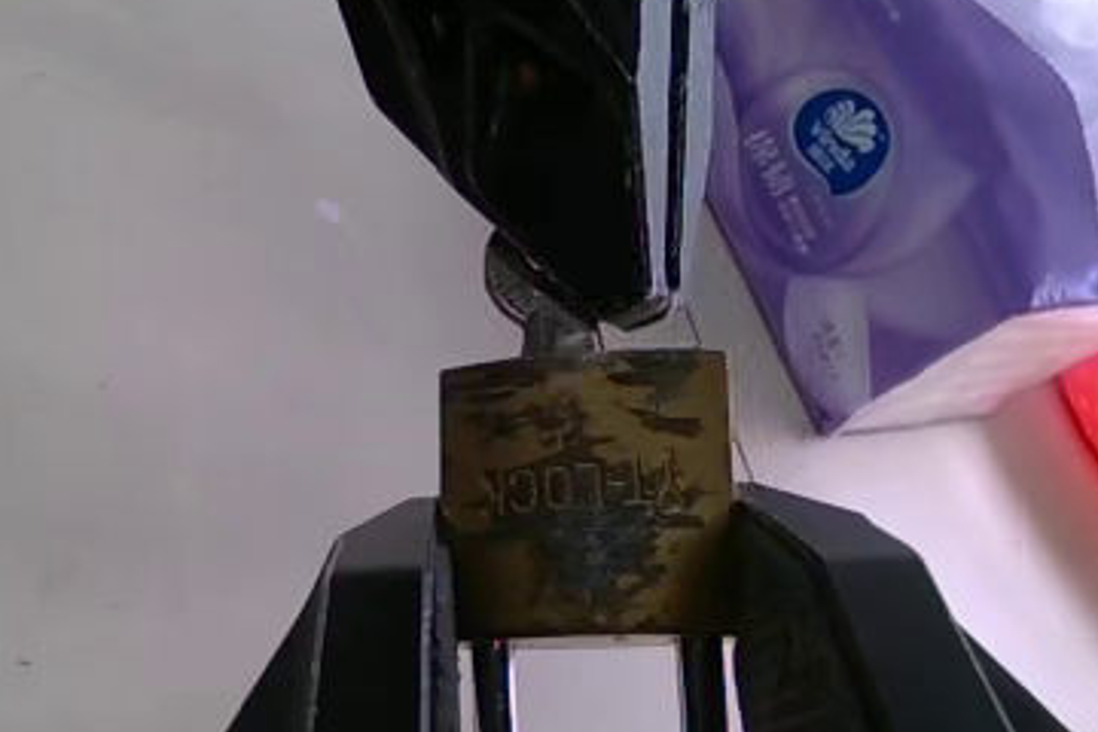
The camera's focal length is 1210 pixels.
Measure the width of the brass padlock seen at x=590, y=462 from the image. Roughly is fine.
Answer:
Around 2 centimetres.
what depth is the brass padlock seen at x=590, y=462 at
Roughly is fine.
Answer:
Around 10 centimetres.
